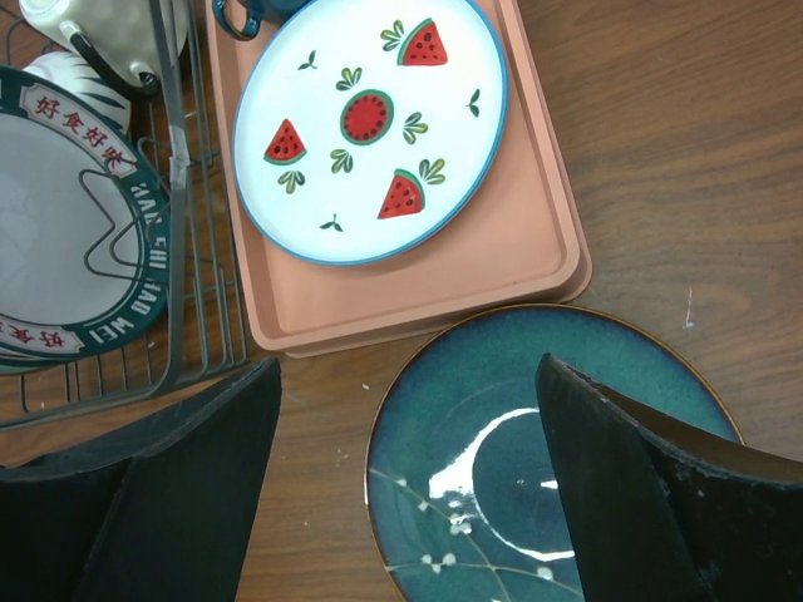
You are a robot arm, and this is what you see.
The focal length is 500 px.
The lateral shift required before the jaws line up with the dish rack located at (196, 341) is 17.9 cm left.
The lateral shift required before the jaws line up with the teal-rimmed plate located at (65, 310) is 23.4 cm left.
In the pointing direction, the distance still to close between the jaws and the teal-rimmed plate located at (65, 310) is 13.0 cm.
